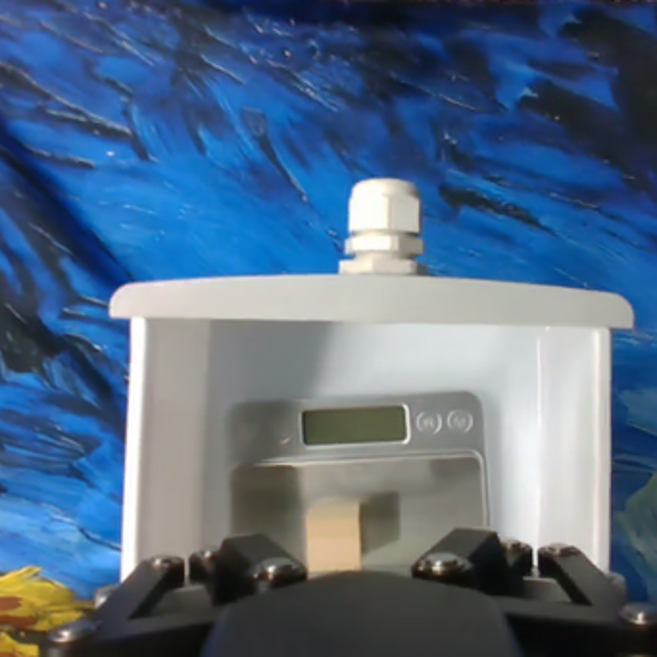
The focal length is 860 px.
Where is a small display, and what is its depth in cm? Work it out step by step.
Location: (354, 425)
Opposite edges: (302, 429), (405, 423)
Apparent size = sqrt((405 - 302)**2 + (429 - 423)**2) = 103 px
Real size ~ 4.2 cm
Distance = focal length * real size / apparent size = 860 * 4.2 / 103 = 35.1 cm
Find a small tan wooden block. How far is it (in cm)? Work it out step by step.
Location: (333, 519)
Opposite edges: (306, 536), (360, 536)
Apparent size = 360 - 306 = 54 px
Real size ~ 2.2 cm
Distance = focal length * real size / apparent size = 860 * 2.2 / 54 = 35.0 cm
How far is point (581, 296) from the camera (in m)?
0.279
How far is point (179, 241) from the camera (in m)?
0.471
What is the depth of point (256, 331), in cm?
35.8
